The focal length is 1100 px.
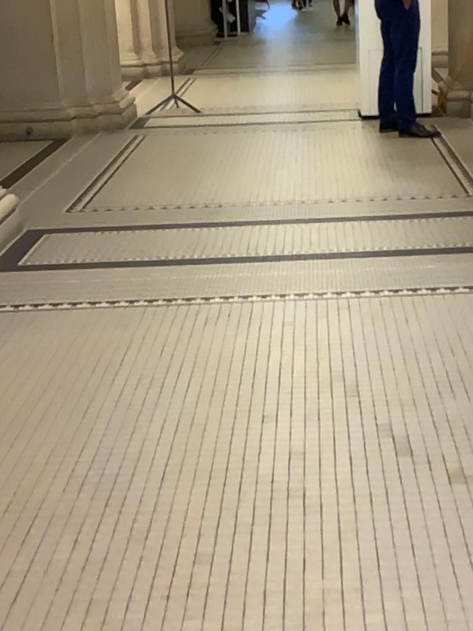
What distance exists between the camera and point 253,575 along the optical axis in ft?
8.75

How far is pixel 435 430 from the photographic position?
3357 millimetres

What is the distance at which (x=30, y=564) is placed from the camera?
279 cm

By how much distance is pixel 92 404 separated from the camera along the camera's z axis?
3710 millimetres

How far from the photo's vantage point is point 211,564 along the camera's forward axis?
272 centimetres

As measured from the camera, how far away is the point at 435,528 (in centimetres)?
281

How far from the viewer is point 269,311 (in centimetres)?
451

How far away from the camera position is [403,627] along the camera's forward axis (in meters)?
2.43
